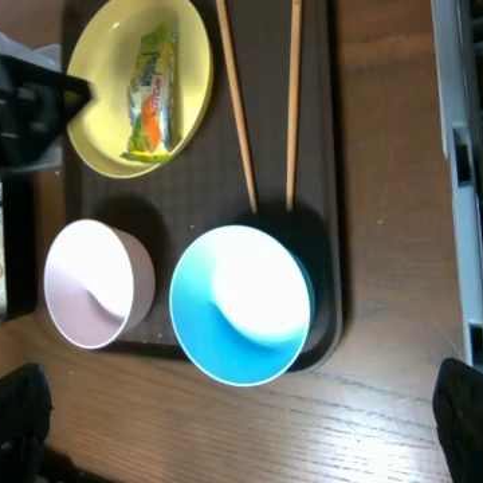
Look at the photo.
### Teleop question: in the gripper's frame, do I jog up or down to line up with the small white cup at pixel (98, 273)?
Down

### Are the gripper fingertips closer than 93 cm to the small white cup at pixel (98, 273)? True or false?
True

